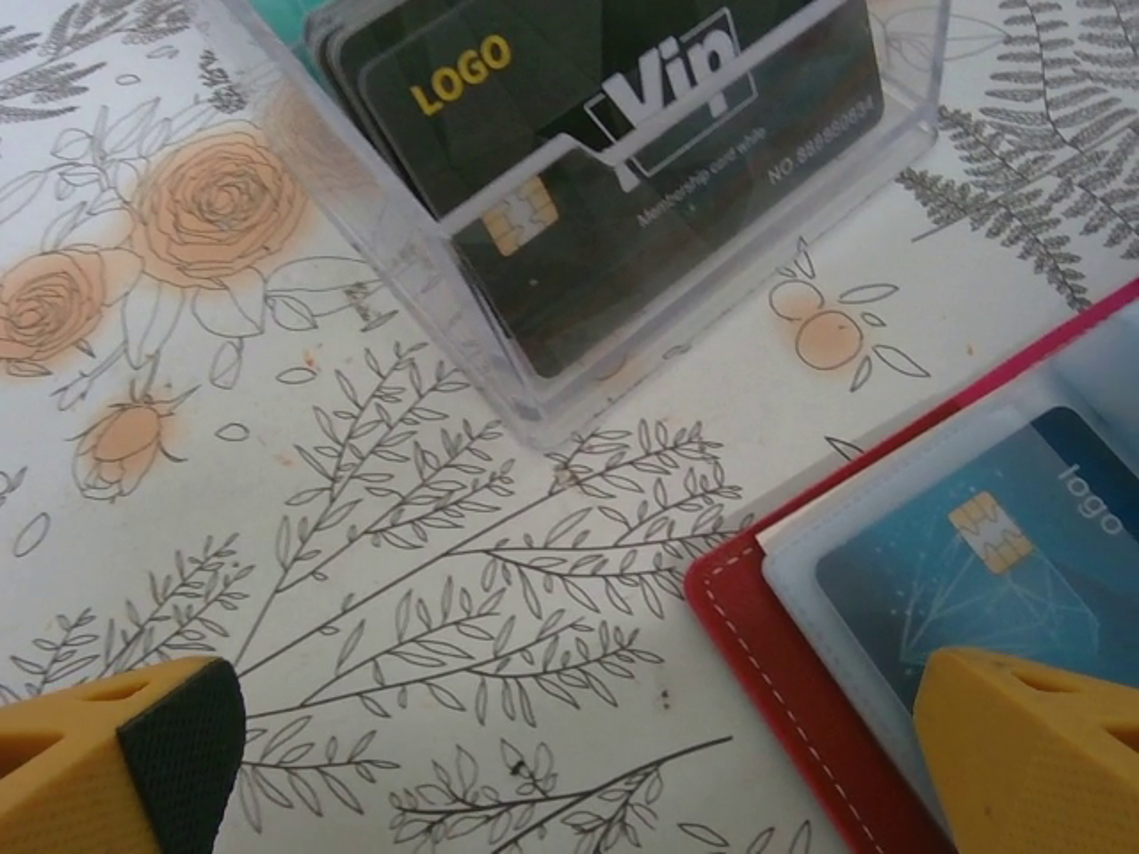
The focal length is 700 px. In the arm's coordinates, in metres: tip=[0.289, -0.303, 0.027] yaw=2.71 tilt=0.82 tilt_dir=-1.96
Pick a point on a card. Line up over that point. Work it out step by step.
Card: at (1015, 555)
Spot straight below the gripper: (582, 691)
Error right in the image ≈ 0.067 m
Error up in the image ≈ 0.018 m
Image right, in the arm's axes = (cos(yaw), sin(yaw)) = (cos(2.71), sin(2.71)) = (-0.908, 0.418)
Image up, in the arm's axes = (-sin(yaw), cos(yaw)) = (-0.418, -0.908)
Move = error right × image right + error up × image up = 0.067 × (-0.908, 0.418) + 0.018 × (-0.418, -0.908) = (-0.068, 0.012) m
New position = tip + move = (0.289, -0.303) + (-0.068, 0.012) = (0.221, -0.291) m
Distance to move = √((-0.068)² + 0.012²) = 0.069 m
Already lined up (within 0.02 m)? 0.069 ≥ 0.02, so no
